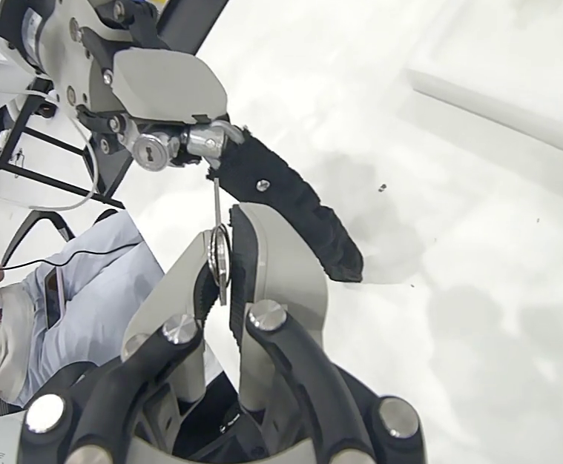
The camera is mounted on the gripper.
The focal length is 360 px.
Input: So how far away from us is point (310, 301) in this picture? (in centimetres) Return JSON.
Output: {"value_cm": 10.1}
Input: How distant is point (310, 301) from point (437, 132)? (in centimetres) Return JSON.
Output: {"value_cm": 33.3}
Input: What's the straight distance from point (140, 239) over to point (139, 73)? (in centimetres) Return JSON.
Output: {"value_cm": 68.4}
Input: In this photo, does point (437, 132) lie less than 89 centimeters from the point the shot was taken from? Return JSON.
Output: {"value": true}
